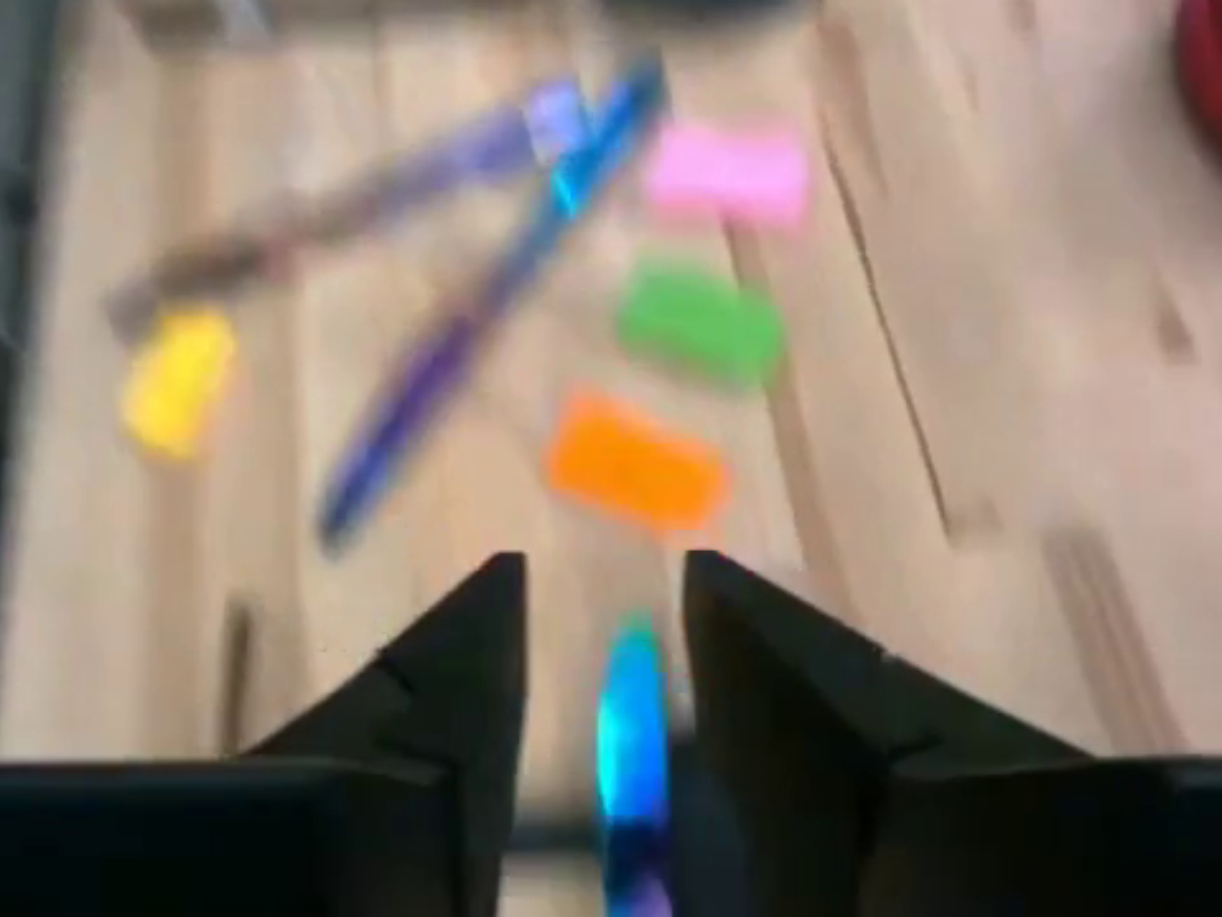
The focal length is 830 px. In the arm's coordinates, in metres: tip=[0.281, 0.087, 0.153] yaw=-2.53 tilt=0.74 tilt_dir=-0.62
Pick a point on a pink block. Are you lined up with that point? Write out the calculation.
Pink block: at (734, 177)
Where the gripper would land if lowered straight down: (739, 679)
Offset right in the picture ≈ 0.012 m
Offset up in the picture ≈ 0.184 m
Picture right, in the arm's axes = (cos(yaw), sin(yaw)) = (cos(-2.53), sin(-2.53)) = (-0.819, -0.574)
Picture up, in the arm's axes = (-sin(yaw), cos(yaw)) = (0.574, -0.819)
Move = offset right × picture right + offset up × picture up = 0.012 × (-0.819, -0.574) + 0.184 × (0.574, -0.819) = (0.096, -0.158) m
Target = tip + move = (0.281, 0.087) + (0.096, -0.158) = (0.377, -0.071) m
Length of the move = √(0.096² + (-0.158)²) = 0.185 m
Lined up (within 0.02 m)? 0.185 ≥ 0.02, so no
